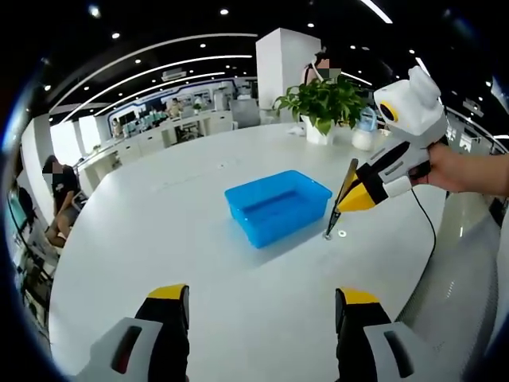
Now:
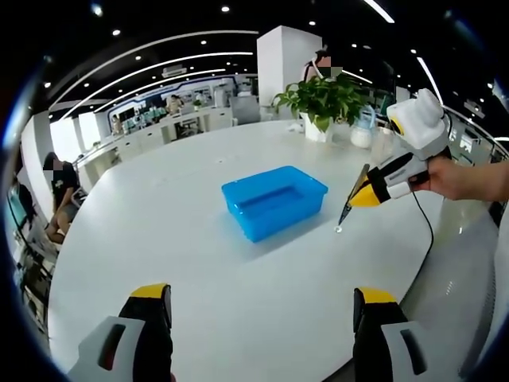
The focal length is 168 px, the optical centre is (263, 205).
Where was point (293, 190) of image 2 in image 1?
[296, 195]
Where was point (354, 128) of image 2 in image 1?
[355, 131]
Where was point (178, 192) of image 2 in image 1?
[180, 197]
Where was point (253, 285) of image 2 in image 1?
[258, 292]
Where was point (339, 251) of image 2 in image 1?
[343, 256]
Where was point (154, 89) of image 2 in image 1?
[154, 93]
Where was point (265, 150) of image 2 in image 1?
[266, 154]
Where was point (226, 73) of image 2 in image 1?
[225, 76]
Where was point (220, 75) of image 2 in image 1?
[220, 78]
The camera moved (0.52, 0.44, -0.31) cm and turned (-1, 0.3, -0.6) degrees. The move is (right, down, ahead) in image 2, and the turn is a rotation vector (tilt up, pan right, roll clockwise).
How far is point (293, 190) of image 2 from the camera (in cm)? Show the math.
Same point in image 1: (296, 195)
Lens distortion: small
Without the rotation = (296, 195) rotated by (1, -0.3, 0.6) degrees = (295, 192)
Parallax in x = 295 - 293 = 2 px, too small to triangulate
Depth ≈ 38.1 cm
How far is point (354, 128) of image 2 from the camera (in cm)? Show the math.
Same point in image 1: (355, 131)
Lens distortion: too large to triangulate
Depth ≈ 63.6 cm
